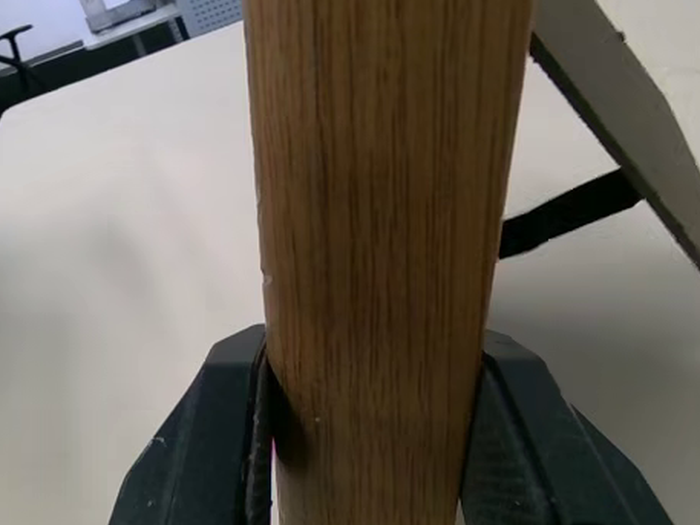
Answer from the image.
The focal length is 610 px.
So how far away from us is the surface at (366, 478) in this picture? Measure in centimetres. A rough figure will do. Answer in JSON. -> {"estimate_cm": 8}
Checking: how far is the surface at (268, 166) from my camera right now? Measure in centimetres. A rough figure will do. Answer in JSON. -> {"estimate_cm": 7}
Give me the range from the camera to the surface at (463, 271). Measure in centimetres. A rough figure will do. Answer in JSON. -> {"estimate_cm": 7}
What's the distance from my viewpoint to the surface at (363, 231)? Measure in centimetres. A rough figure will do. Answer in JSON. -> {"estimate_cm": 7}
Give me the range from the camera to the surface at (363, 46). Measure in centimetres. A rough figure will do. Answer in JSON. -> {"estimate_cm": 6}
